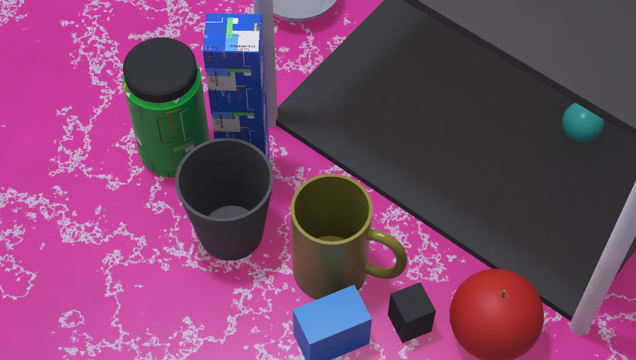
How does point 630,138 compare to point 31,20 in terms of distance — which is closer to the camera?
point 630,138

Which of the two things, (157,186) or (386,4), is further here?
(386,4)

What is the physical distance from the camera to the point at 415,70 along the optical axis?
1163 millimetres

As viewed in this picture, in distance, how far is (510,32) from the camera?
2.704 feet

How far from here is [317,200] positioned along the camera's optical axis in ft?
3.304

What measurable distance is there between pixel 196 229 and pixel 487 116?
32.0 centimetres

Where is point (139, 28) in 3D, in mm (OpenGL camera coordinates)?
(-188, 161, -1202)

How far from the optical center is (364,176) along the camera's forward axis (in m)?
1.096

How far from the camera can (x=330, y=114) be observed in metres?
1.134

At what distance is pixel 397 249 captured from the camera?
96.7cm

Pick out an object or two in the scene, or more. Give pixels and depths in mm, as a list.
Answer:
- box (237, 77): 945 mm
- mug (335, 220): 1042 mm

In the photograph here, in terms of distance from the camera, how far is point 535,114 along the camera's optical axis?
3.724 feet

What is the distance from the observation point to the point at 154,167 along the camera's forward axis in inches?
42.94

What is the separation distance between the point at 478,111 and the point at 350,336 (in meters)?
0.288

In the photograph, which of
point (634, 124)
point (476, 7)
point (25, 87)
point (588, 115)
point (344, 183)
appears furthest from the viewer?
point (25, 87)

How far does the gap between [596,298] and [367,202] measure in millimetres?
208

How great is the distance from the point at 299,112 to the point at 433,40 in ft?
0.545

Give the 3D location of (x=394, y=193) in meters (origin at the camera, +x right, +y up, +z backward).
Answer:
(0.073, -0.013, -1.086)
